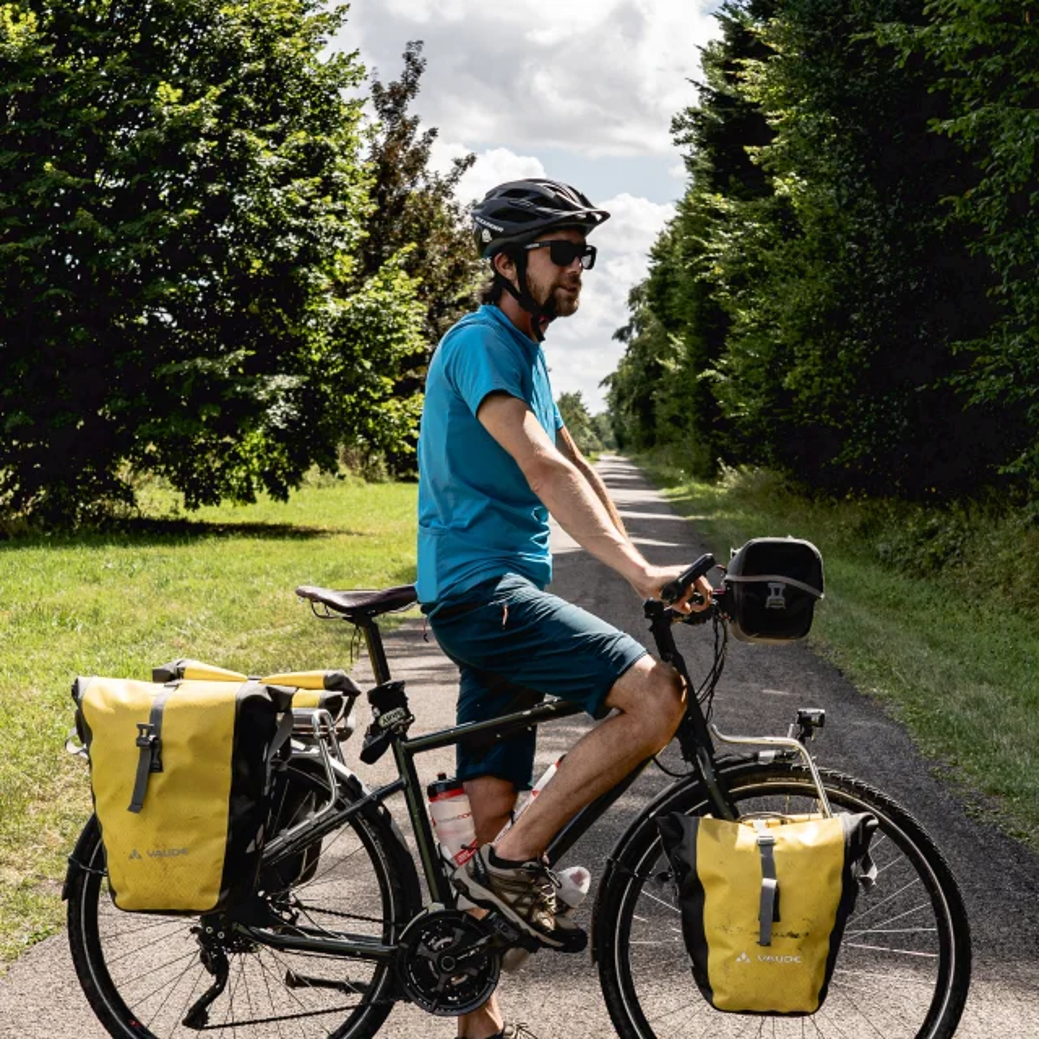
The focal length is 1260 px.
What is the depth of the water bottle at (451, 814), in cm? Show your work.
Opposite edges: (440, 773), (463, 863)
Physical size ≈ 24.8 cm
Apparent size = √((463 − 440)² + (863 − 773)²) = 93 px
Depth = focal length × physical size ÷ apparent size = 1260 × 24.8 ÷ 93 = 336.0 cm
